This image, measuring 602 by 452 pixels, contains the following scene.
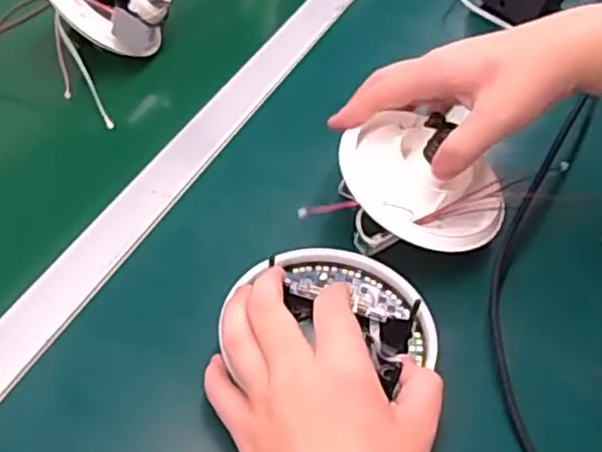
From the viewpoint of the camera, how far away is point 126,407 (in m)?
0.400

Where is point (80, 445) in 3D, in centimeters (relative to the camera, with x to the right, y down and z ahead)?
(-12.8, 12.7, 37.8)

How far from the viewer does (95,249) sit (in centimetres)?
48.2

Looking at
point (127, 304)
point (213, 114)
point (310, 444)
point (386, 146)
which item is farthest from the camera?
point (213, 114)

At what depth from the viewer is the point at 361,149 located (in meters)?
0.503

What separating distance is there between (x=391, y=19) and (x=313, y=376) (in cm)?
48.1

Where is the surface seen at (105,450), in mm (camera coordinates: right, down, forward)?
(-113, 130, 378)

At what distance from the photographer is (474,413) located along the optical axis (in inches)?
16.81

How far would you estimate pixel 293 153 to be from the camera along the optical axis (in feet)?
1.877

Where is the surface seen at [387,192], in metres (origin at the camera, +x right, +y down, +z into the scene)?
(0.060, -0.022, 0.492)

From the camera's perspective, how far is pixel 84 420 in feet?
1.280

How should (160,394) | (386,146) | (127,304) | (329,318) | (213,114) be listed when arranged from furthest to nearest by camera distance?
(213,114)
(386,146)
(127,304)
(160,394)
(329,318)

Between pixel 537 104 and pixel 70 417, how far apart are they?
0.344 m

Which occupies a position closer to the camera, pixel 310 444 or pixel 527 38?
pixel 310 444

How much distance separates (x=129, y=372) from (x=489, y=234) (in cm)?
25.7

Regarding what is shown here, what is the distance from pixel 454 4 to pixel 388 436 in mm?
532

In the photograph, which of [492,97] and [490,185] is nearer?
[492,97]

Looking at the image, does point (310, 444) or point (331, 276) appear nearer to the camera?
point (310, 444)

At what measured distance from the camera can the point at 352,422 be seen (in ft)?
1.095

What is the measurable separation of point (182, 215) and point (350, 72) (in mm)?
234

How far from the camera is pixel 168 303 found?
0.457 metres

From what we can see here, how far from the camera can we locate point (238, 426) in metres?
0.366

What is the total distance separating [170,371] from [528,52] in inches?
11.74
